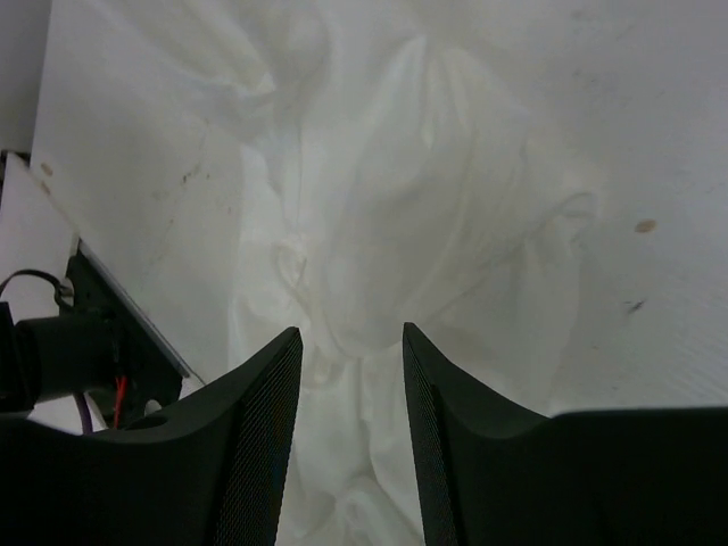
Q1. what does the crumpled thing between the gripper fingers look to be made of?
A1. thin fabric

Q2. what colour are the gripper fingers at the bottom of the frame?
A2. black

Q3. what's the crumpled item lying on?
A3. a flat, marked surface

Q4. What's the camera depth reading for the garment at x=387, y=206? Answer in a sentence.
A4. That's 20.8 centimetres.

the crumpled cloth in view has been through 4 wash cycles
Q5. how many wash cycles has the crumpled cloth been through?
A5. 4 wash cycles

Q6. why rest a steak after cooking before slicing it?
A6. Resting lets the juices settle so less runs out when you cut it.

Q7. Pick the farther one: the spot at pixel x=246, y=471 or the spot at pixel x=451, y=92. Answer in a sentence.
A7. The spot at pixel x=451, y=92 is further away.

